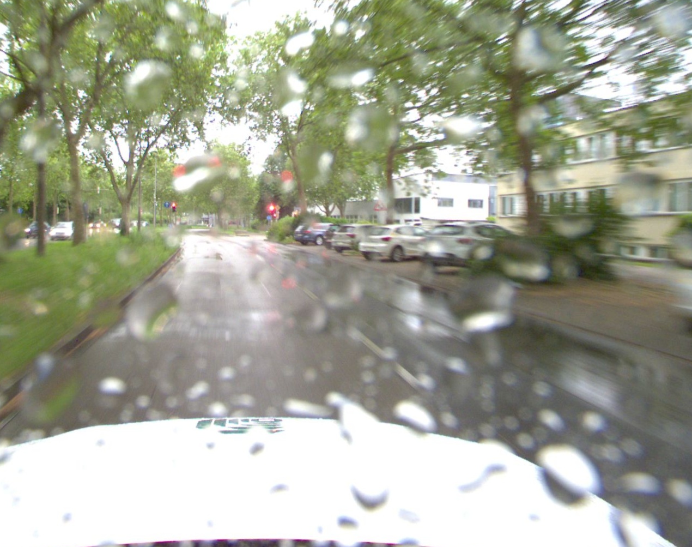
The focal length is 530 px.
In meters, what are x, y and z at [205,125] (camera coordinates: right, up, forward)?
(-9.98, 10.24, 35.36)

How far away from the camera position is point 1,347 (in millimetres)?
4668

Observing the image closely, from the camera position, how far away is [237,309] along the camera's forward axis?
28.2 ft

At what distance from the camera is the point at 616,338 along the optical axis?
7.80m

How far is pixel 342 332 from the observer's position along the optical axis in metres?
7.10

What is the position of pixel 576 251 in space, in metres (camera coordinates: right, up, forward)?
(5.26, 0.61, 14.12)

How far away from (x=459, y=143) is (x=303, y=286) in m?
15.9

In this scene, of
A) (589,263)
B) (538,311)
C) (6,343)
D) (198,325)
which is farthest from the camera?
(589,263)

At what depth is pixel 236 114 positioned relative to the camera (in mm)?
33515

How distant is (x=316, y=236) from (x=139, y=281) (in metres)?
24.5

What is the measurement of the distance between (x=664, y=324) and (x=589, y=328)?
45.9 inches

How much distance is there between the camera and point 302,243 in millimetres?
36708

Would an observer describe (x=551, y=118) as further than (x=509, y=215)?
Yes

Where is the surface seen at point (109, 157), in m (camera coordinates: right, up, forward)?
(-18.97, 9.03, 38.83)

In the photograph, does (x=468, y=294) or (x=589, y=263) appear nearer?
(x=468, y=294)

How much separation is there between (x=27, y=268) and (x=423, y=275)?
34.0ft

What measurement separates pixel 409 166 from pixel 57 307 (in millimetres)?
26867

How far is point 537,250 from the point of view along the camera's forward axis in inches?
530

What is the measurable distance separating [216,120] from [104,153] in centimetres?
874

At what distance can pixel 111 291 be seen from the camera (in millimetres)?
8848

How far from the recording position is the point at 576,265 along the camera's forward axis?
14374mm

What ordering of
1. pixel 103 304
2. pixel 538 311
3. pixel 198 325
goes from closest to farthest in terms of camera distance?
pixel 198 325, pixel 103 304, pixel 538 311

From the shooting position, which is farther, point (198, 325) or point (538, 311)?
point (538, 311)
